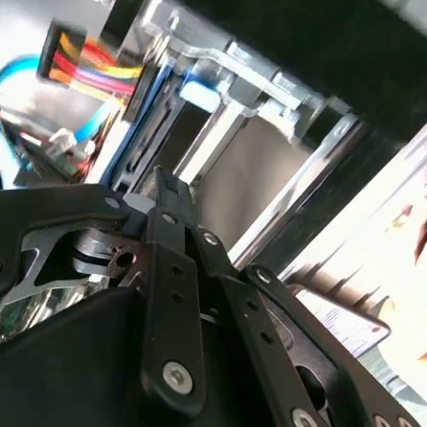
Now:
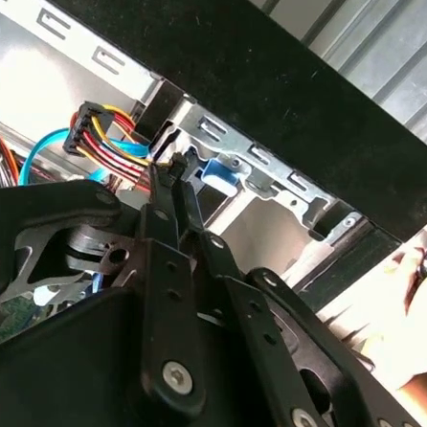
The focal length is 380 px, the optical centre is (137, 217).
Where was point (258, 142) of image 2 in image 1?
[235, 36]
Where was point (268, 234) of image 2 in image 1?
[264, 173]
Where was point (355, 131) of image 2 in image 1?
[339, 13]
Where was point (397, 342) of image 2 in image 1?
[413, 300]
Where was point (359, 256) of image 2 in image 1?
[356, 165]
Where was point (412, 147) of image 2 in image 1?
[404, 29]
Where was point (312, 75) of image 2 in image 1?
out of view
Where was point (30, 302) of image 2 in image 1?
hidden
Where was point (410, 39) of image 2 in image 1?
out of view
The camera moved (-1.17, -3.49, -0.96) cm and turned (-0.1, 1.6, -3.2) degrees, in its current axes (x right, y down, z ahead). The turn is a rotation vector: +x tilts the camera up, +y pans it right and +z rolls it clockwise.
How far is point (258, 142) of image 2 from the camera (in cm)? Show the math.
Same point in image 1: (235, 36)
Lens distortion: small
Corrected for the turn = (235, 36) rotated by (0.1, -1.6, 3.2) degrees = (234, 42)
Parallax in y = 42 − 142 = -100 px
Pixels from centre = 42 − 217 = -175 px
Depth = (focal length × move down − pixels from centre × move ahead) / parallax = (380 × (-3.49) − (-175) × (-0.96)) / (-100) = (-1326.2 − 168) / (-100) = -1494.2 / (-100) = 14.9 cm
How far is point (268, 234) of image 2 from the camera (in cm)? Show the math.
Same point in image 1: (264, 173)
Lens distortion: small
Corrected for the turn = (264, 173) rotated by (0.1, -1.6, 3.2) degrees = (255, 180)
Parallax in y = 180 − 234 = -54 px
Pixels from centre = 180 − 217 = -37 px
Depth = (focal length × move down − pixels from centre × move ahead) / parallax = (380 × (-3.49) − (-37) × (-0.96)) / (-54) = (-1326.2 − 35.52) / (-54) = -1361.72 / (-54) = 25.2 cm
